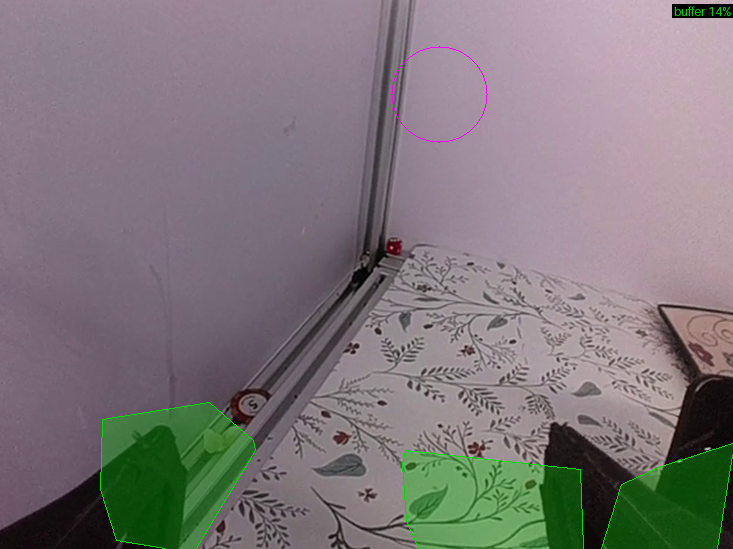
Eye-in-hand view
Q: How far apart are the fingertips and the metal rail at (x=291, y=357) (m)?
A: About 0.330 m
